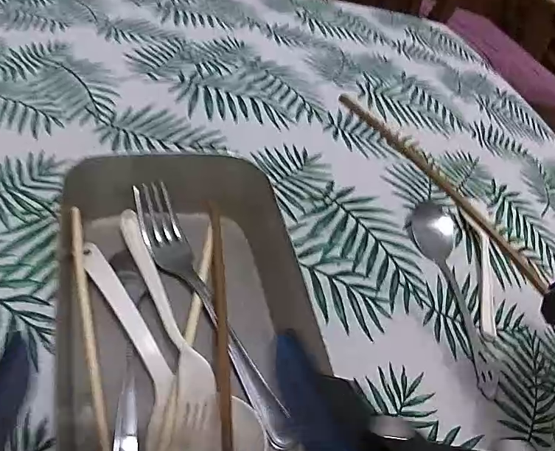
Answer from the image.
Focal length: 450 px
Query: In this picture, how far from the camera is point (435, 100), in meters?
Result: 0.548m
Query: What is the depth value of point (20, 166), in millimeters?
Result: 299mm
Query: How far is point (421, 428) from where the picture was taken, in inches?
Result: 9.8in
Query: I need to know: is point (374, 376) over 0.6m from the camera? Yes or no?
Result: No
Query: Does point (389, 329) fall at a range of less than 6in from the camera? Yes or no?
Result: No
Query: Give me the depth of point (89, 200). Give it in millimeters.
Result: 259mm
